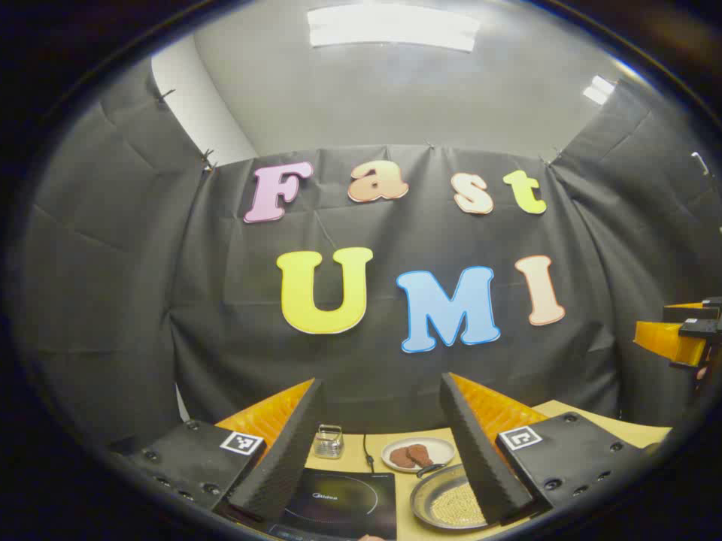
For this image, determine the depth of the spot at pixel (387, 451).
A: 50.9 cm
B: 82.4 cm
A
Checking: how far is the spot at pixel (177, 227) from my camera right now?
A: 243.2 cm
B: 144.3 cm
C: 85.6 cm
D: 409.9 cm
C
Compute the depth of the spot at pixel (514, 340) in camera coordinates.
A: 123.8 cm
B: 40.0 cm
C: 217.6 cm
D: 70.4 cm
D
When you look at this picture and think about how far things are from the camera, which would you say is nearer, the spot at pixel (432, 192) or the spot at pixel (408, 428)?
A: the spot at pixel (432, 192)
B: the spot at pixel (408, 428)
B
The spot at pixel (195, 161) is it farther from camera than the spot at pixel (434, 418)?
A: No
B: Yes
B
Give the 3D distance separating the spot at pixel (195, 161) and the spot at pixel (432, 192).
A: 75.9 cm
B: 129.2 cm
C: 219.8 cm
B
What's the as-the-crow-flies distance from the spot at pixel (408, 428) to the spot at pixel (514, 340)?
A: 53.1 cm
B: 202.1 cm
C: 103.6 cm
A
